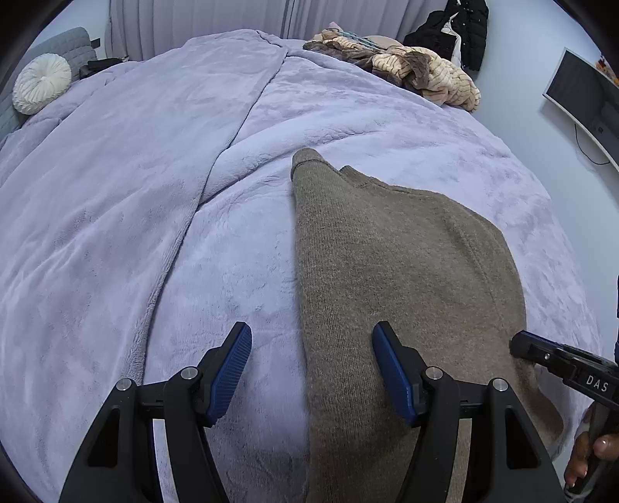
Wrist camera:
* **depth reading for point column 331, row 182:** 18.2 centimetres
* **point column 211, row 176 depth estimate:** 21.6 centimetres
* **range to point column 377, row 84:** 43.6 centimetres
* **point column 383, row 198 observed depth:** 20.1 centimetres
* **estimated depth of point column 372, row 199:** 19.6 centimetres
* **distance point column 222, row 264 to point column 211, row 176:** 10.4 centimetres
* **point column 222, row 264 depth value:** 17.5 centimetres
